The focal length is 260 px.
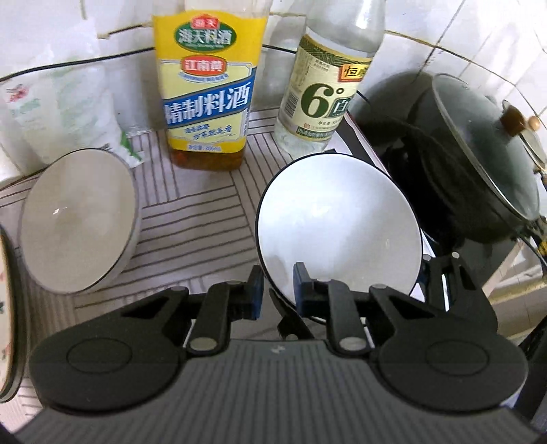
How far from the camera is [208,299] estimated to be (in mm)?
87

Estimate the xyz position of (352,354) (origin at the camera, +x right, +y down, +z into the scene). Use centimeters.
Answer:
(1.9, 3.5, 5.8)

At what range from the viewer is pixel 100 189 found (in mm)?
176

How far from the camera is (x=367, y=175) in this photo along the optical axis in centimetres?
19.7

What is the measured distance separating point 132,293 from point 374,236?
0.22m

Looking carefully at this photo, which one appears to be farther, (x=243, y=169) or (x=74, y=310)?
(x=243, y=169)

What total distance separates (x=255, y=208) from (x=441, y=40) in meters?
0.35

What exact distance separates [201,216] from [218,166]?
0.177 ft

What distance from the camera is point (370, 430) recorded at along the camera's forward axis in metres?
0.03

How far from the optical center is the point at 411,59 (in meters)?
0.28

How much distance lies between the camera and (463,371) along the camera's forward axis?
0.04 metres

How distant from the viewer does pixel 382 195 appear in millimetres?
197

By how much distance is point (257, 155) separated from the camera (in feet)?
0.92

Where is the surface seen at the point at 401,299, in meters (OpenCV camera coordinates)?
(0.044, 0.029, 0.083)

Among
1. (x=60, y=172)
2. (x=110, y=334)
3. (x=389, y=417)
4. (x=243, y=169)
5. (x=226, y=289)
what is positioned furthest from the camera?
(x=243, y=169)

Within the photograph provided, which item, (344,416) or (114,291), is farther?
(114,291)

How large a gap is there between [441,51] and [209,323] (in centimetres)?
43.0

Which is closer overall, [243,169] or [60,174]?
[60,174]

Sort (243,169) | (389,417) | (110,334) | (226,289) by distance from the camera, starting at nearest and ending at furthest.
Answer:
(389,417) < (110,334) < (226,289) < (243,169)

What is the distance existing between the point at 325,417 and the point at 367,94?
15.50 inches

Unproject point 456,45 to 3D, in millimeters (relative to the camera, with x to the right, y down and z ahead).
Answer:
(270, -264, 254)

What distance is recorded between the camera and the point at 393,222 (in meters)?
0.19
